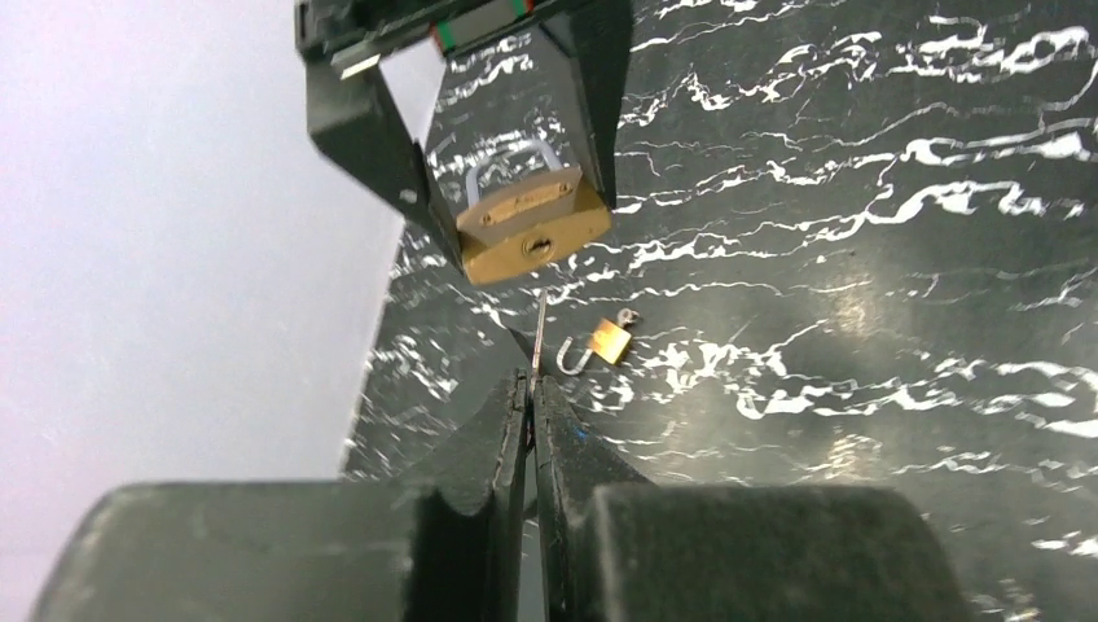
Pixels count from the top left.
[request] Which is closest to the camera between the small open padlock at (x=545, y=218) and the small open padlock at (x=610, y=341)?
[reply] the small open padlock at (x=545, y=218)
